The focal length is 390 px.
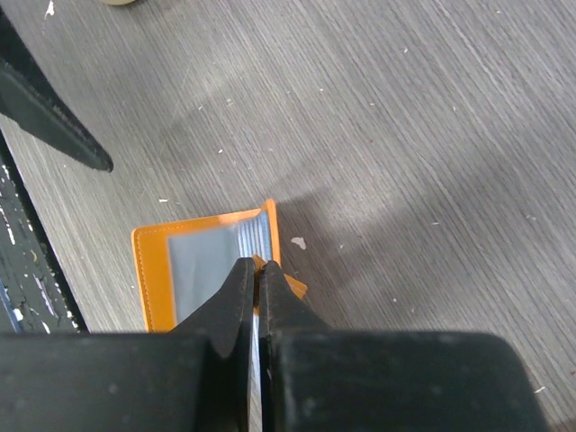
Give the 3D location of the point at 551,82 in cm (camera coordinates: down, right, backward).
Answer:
(-7.0, 13.9, -21.3)

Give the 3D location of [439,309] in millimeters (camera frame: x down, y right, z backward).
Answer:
(54, 88, -231)

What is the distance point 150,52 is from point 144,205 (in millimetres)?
113

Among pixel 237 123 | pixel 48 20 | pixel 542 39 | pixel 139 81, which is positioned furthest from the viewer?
pixel 48 20

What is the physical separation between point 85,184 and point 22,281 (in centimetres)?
11.0

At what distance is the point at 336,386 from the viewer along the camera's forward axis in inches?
1.22

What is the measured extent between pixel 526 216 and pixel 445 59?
9.8 cm

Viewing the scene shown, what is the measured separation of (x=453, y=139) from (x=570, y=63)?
6.6 cm

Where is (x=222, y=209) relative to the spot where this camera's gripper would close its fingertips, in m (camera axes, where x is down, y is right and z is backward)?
(-0.025, -0.033, -0.119)

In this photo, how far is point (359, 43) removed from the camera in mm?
240

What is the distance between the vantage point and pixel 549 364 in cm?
21.7

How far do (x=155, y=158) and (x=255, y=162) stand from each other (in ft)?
0.26

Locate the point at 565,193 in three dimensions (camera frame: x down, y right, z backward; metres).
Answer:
(-0.012, 0.146, -0.213)

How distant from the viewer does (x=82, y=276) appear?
0.999 ft

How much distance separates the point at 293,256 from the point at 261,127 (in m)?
0.09

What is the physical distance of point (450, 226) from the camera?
22.9 cm

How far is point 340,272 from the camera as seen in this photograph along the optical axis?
0.25m

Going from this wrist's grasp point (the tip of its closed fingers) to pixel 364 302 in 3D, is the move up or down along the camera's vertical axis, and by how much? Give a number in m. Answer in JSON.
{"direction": "down", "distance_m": 0.034}

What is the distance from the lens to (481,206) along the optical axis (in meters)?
0.22

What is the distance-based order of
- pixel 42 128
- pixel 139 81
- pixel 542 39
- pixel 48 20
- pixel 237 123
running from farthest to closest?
pixel 48 20
pixel 139 81
pixel 237 123
pixel 542 39
pixel 42 128

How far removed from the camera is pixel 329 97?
246 millimetres

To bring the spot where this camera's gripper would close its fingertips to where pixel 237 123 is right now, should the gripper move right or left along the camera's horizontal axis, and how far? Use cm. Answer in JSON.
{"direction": "left", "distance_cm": 2.2}

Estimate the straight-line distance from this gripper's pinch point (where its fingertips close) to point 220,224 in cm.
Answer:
10.3

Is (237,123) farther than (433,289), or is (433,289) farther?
(237,123)

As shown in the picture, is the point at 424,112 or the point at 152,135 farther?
the point at 152,135

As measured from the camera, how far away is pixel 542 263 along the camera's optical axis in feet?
0.71

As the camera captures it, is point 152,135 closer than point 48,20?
Yes
